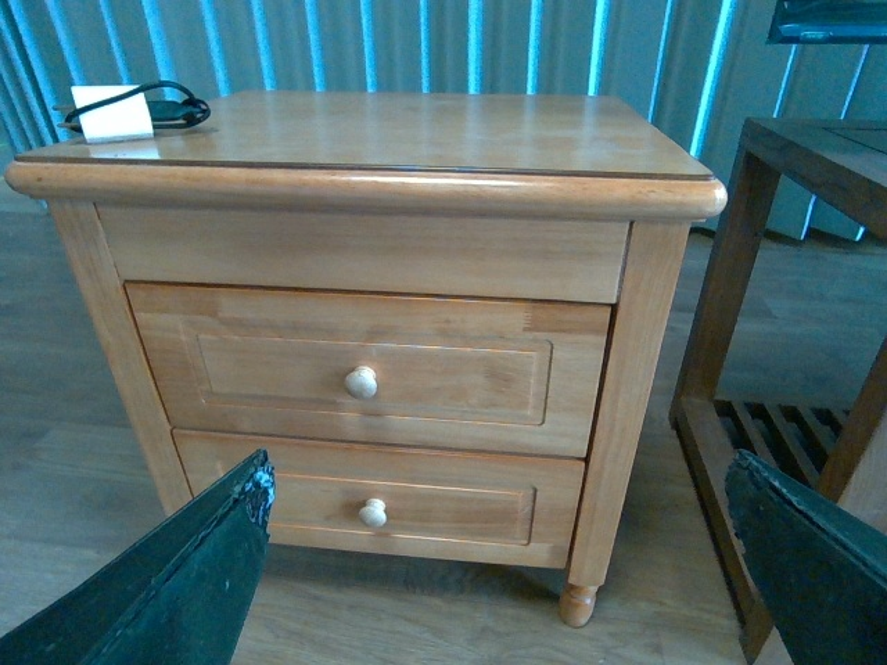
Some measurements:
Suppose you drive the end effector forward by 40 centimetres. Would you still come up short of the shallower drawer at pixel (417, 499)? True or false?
False.

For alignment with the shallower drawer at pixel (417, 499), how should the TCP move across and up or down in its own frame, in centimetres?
Left 3.4 centimetres, down 32.4 centimetres.

